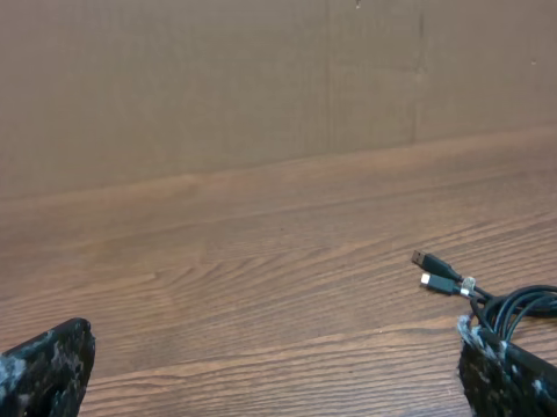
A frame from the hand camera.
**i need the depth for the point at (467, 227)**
around 0.416 m

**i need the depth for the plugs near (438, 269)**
around 0.353 m

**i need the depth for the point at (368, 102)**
around 0.608 m

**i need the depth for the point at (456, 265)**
around 0.364 m

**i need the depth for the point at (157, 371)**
around 0.295 m

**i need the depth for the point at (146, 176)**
around 0.620 m

